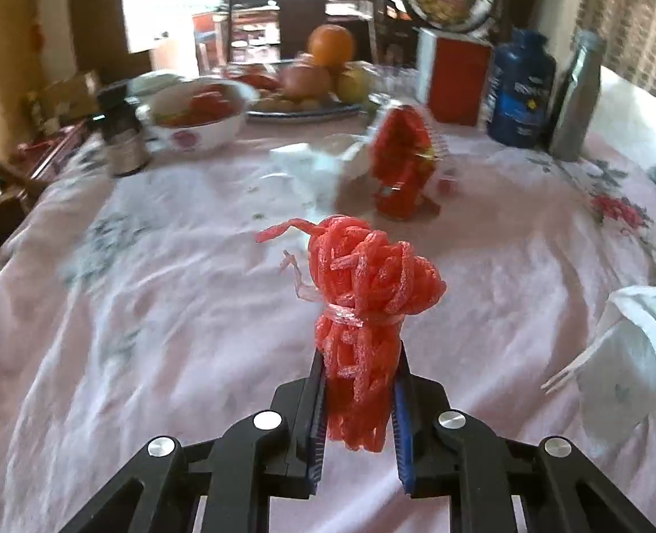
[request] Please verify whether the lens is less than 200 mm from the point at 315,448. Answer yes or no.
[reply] yes
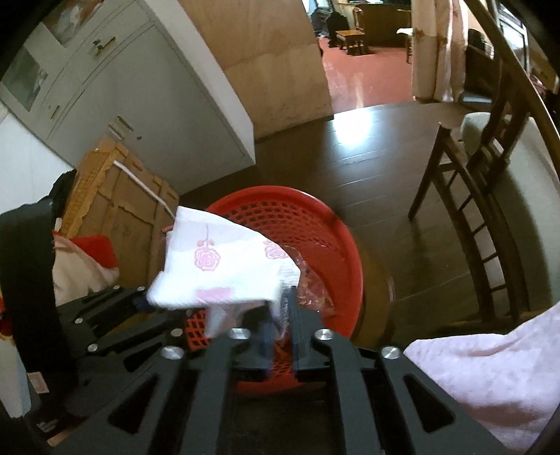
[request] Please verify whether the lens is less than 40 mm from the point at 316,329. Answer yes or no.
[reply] no
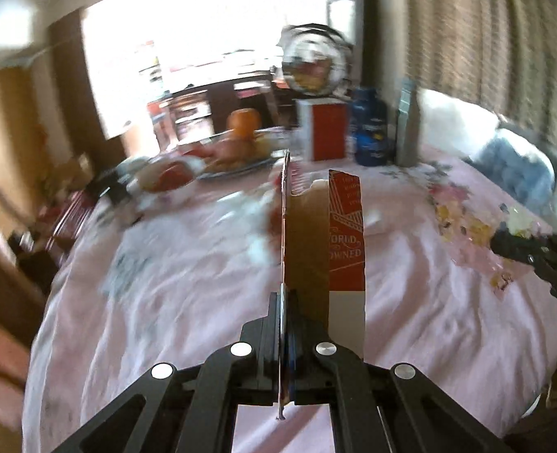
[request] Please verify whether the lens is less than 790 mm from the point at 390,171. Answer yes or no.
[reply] yes
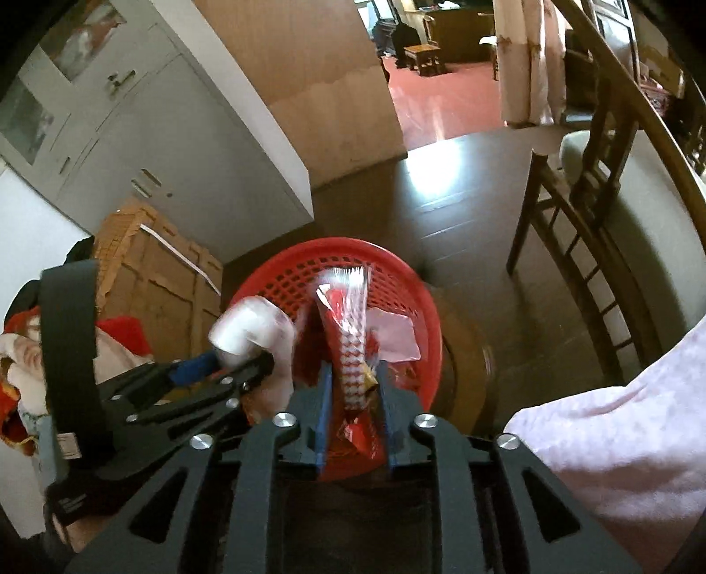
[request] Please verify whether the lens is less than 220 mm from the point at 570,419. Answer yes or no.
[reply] yes
